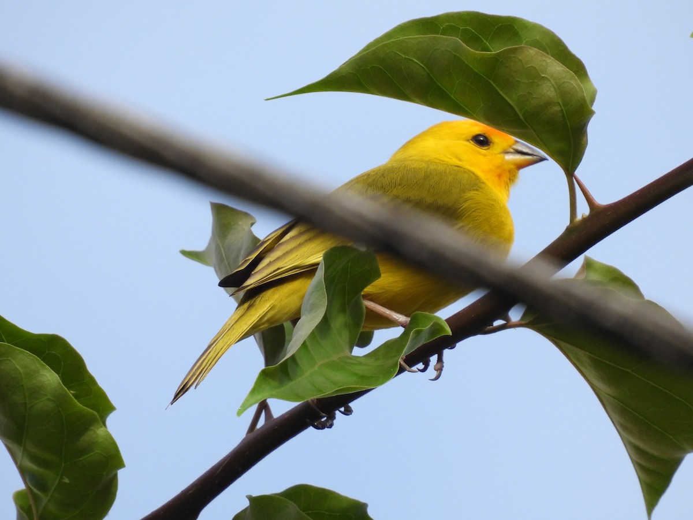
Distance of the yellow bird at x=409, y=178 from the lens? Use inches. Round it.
Somewhere near 15 in.
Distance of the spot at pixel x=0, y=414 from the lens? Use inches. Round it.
Somewhere near 10 in.
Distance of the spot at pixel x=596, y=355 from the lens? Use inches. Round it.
Somewhere near 10 in.
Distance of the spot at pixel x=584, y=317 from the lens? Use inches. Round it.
Somewhere near 6 in.
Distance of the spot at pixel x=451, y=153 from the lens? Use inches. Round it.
Somewhere near 17 in.
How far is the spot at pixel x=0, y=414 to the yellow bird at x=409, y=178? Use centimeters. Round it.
My estimate is 17 cm.
